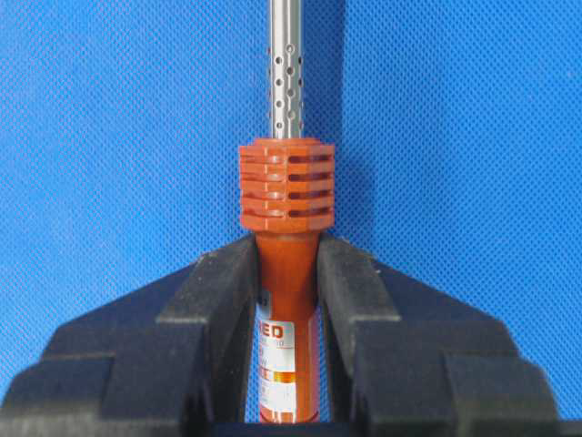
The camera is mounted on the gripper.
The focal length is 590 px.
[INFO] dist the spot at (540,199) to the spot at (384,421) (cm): 9.6
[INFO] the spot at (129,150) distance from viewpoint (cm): 14.5
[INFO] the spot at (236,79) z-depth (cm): 14.1
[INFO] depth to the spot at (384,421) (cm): 6.7
